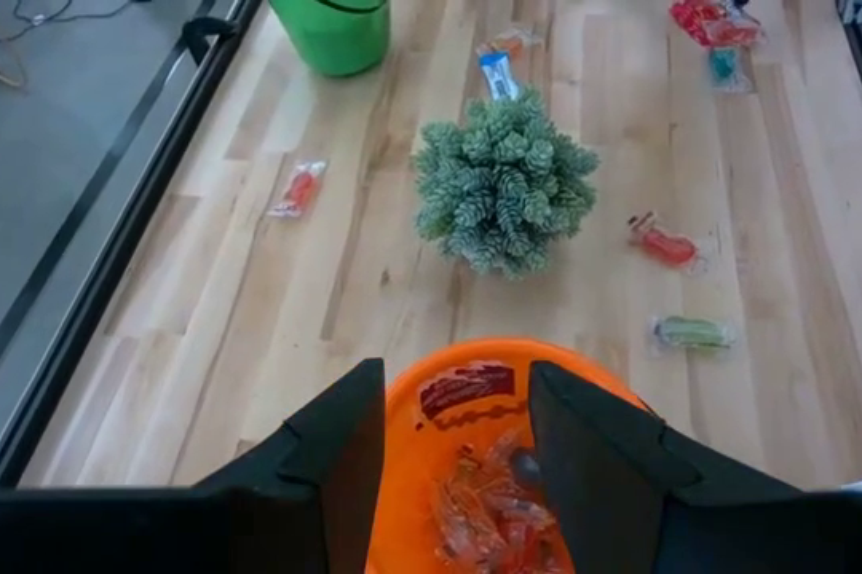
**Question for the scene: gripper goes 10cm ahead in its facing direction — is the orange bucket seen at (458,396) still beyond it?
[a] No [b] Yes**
[b] Yes

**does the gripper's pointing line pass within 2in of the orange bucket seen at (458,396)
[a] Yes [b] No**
[b] No

